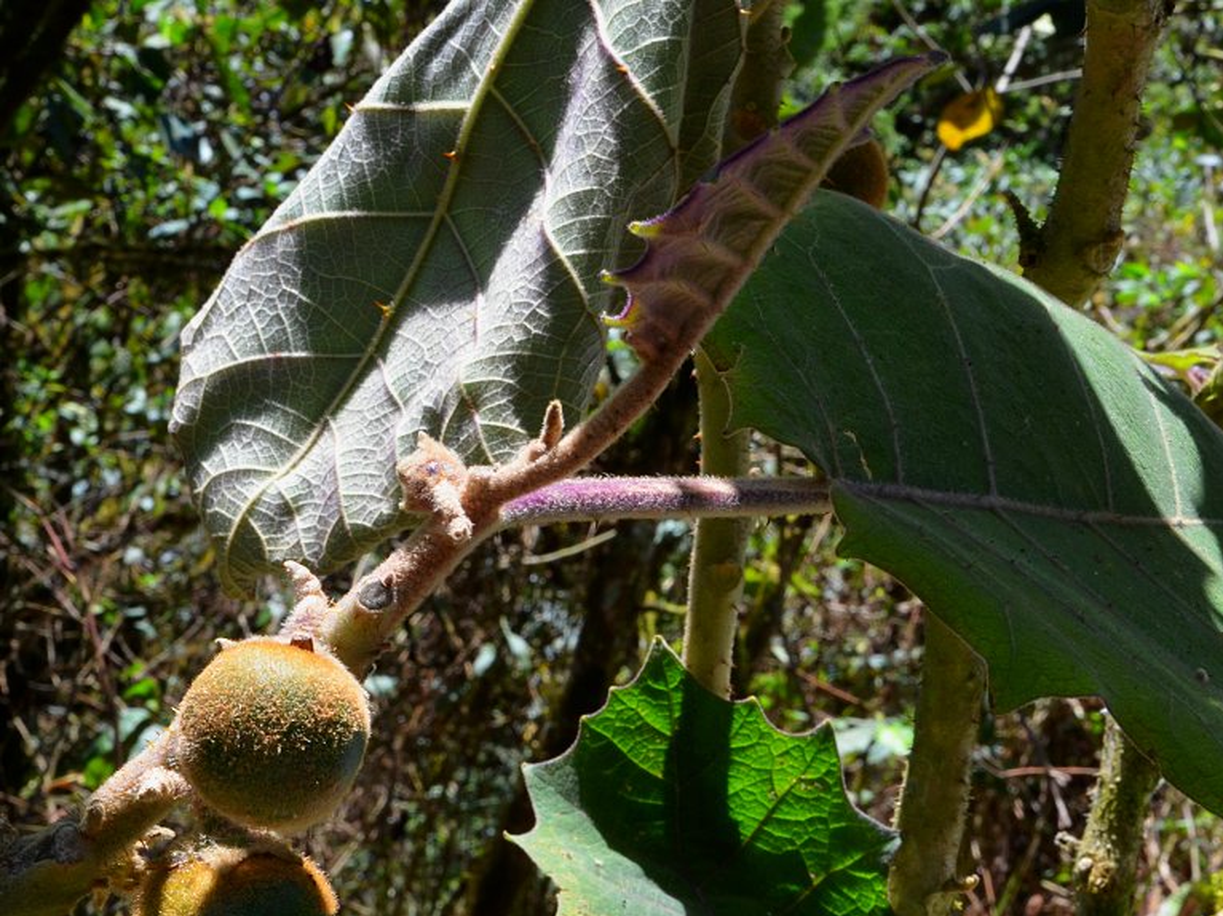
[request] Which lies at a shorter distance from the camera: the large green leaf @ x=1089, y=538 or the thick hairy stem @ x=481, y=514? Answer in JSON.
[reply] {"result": "thick hairy stem"}
